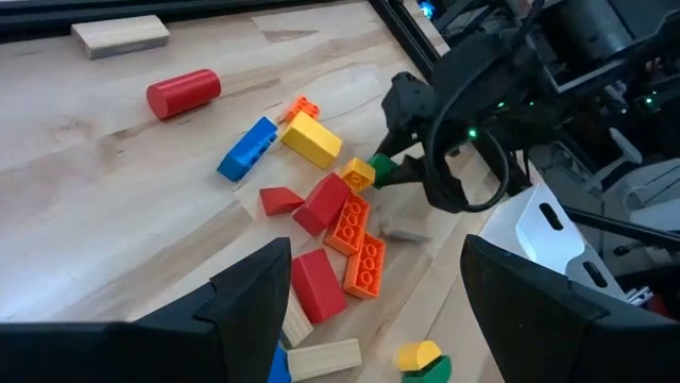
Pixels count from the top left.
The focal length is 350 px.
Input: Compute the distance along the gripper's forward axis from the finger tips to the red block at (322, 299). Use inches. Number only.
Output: 6.3
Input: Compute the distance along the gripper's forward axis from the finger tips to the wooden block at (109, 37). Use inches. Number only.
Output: 9.1
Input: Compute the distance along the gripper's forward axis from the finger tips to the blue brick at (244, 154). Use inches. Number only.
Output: 8.4
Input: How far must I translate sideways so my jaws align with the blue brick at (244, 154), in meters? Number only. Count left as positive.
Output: 0.101
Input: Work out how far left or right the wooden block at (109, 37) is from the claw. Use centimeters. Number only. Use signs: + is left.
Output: 21.7
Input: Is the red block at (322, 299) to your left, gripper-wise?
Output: yes
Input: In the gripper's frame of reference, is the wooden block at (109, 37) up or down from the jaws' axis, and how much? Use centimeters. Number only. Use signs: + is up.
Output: 8.3
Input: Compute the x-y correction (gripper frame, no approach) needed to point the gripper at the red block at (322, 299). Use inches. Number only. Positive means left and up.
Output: [1.2, -5.4]
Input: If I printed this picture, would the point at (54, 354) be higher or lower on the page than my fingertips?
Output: lower
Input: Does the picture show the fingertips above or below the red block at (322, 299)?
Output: above
